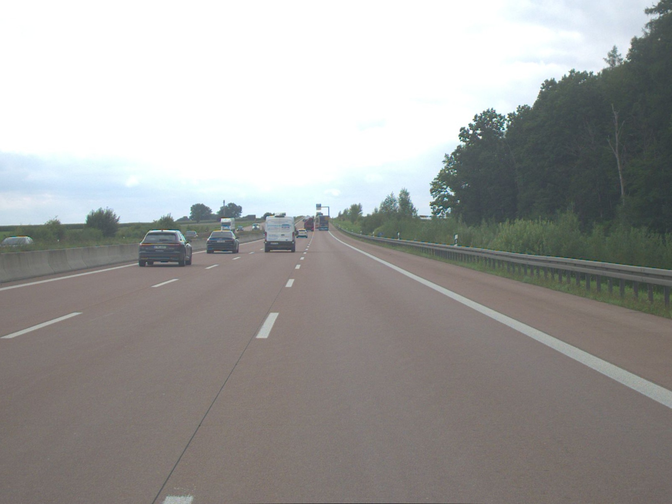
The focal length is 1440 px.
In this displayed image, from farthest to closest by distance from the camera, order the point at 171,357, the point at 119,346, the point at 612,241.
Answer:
the point at 612,241 → the point at 119,346 → the point at 171,357

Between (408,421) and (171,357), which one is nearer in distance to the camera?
(408,421)

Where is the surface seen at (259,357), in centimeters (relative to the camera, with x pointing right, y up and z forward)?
(-90, -124, 1701)

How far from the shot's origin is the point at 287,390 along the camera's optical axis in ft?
44.4

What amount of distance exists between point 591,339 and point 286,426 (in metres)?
9.53

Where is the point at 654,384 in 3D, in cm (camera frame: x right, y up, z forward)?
(313, -129, 1409)

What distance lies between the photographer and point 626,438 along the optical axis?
10.6 metres

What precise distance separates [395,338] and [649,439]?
9.24m

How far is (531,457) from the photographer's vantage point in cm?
968

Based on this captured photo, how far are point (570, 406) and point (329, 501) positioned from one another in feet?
15.8

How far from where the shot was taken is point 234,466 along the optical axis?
30.2 feet

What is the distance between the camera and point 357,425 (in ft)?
36.6

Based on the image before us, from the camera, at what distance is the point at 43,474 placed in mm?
8875

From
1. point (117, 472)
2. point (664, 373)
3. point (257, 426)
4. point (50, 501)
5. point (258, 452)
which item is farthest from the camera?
point (664, 373)

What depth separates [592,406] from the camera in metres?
12.4

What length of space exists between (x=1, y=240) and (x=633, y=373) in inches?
1196

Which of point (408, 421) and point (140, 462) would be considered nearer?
point (140, 462)

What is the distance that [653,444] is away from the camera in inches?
402

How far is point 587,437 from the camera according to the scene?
34.7 ft

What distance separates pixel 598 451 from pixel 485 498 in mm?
2029

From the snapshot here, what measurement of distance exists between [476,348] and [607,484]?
963 centimetres

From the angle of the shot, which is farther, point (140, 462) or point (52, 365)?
point (52, 365)

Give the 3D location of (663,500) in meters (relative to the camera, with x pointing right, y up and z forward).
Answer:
(1.86, -1.39, 8.12)
